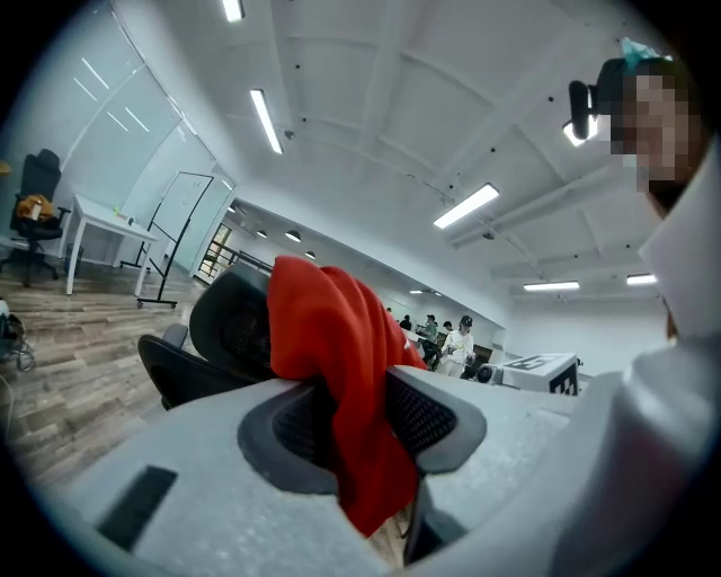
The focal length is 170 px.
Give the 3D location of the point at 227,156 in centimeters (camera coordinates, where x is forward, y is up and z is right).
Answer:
(252.5, 276.6, -284.7)

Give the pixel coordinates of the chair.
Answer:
(232, 326)

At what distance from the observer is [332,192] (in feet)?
12.77

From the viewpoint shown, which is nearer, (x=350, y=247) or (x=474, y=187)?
(x=474, y=187)

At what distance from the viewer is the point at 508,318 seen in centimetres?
448.0

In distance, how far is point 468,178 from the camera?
8.002ft

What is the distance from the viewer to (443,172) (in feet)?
8.22

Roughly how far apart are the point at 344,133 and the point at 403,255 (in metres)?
2.99

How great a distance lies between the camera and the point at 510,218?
2.42 m

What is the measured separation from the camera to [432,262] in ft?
13.79

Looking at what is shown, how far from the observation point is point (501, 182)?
6.882 feet

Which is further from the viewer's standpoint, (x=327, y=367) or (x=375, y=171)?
(x=375, y=171)

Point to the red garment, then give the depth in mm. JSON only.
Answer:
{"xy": [339, 337], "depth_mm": 96}

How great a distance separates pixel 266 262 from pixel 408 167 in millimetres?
5736

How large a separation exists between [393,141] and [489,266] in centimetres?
425.4

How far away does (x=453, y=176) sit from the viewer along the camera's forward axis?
97.14 inches

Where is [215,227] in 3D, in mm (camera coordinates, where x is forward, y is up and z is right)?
(3360, 1462, -3611)

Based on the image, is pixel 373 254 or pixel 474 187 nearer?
pixel 474 187

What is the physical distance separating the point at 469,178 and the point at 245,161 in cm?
486.8
